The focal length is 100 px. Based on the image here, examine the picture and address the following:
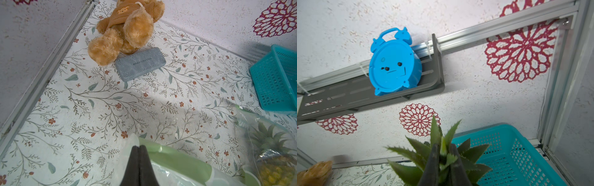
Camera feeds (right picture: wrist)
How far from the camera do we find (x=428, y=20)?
258mm

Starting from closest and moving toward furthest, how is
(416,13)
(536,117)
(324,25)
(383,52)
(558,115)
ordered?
(383,52) → (416,13) → (324,25) → (558,115) → (536,117)

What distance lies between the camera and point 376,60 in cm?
22.7

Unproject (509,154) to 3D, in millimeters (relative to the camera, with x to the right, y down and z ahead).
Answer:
(242, 217, 383)

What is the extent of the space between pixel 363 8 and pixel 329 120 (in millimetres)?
483

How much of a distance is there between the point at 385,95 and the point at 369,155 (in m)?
0.55

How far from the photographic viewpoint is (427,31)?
0.27 metres

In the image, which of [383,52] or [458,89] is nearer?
[383,52]

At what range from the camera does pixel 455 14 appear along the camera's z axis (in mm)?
250

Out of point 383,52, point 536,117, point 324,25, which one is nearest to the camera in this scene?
point 383,52

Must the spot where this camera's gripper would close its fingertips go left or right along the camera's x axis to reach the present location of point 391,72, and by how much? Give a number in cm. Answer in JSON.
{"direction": "left", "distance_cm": 10.8}

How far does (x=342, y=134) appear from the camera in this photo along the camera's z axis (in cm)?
49.4

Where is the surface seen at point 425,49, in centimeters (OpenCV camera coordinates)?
(-4.7, -9.6, 25.9)

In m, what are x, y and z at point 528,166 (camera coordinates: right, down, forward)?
(0.250, 0.208, 0.305)

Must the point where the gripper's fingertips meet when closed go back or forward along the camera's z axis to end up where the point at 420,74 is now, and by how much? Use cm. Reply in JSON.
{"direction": "forward", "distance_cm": 13.8}

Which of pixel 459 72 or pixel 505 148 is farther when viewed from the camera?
pixel 505 148

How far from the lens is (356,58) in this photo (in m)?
0.32

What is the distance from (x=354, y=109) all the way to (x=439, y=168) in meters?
0.30

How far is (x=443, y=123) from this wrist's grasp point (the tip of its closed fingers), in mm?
344

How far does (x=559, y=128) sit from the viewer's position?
0.34 m

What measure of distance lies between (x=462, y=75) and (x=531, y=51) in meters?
0.19

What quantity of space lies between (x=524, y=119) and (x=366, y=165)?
0.77 meters

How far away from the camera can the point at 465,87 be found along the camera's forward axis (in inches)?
13.49

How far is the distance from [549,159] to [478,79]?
37.3cm

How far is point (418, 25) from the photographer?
0.26 metres

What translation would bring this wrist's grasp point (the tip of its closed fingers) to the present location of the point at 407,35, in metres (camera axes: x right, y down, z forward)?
(-0.077, -0.159, 0.121)
